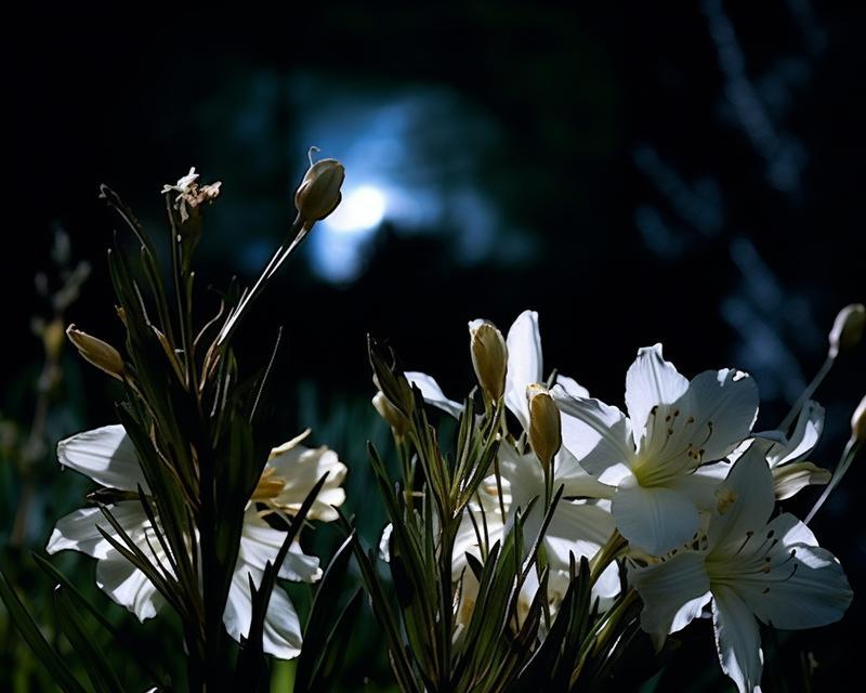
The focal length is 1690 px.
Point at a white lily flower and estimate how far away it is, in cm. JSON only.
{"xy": [256, 532], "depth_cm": 72.6}
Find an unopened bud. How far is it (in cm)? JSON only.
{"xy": [543, 425], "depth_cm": 68.5}
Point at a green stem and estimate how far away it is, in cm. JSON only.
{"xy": [836, 475], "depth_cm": 75.7}
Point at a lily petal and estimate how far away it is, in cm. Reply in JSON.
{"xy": [797, 582], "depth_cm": 72.5}
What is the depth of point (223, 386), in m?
0.678
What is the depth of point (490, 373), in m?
0.707
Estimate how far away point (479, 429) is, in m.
0.721
